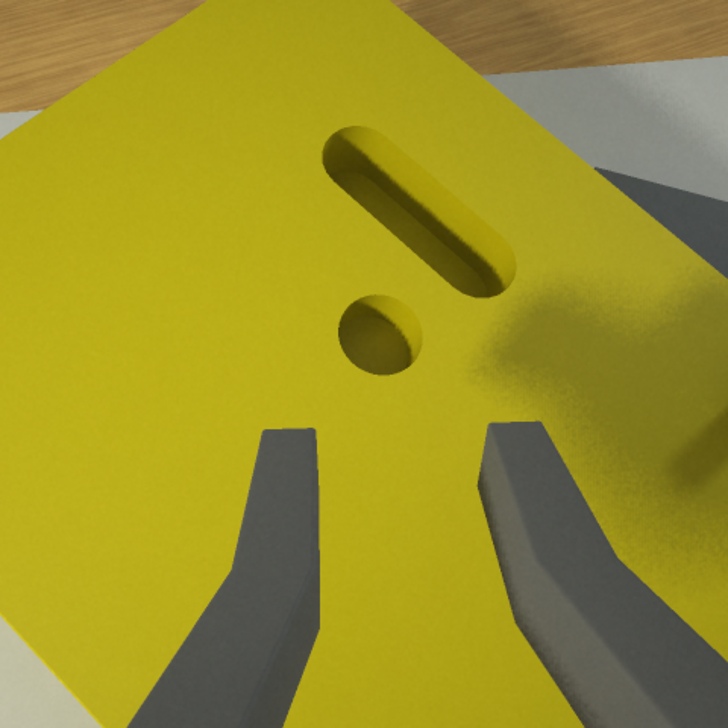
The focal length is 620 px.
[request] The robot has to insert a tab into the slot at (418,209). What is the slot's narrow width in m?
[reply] 0.020 m
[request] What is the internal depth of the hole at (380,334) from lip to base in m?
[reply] 0.014 m
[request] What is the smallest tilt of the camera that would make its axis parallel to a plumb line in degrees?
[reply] 21 degrees
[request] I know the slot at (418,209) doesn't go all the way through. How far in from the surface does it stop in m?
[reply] 0.020 m
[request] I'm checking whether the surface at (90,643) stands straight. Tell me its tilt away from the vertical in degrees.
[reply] 90 degrees
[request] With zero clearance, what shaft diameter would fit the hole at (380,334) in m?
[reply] 0.020 m
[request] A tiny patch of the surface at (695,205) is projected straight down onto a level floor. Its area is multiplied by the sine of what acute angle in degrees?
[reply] 90 degrees
